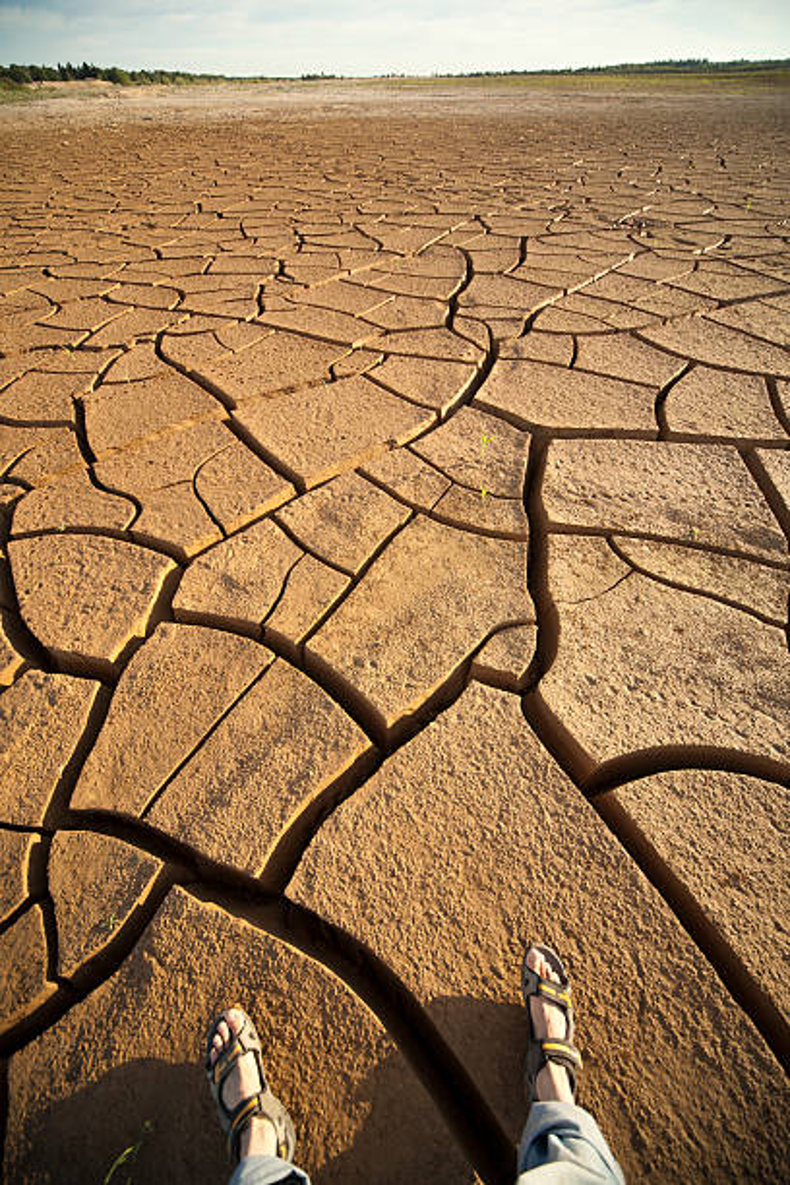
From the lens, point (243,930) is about 1.33 m away.
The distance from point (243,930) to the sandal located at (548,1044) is 0.57 m.
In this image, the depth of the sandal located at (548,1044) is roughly 1.15 m.
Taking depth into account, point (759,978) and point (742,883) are 0.17 m apart.
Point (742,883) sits 1.36 m from the camera.
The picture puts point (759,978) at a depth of 1.25 m.
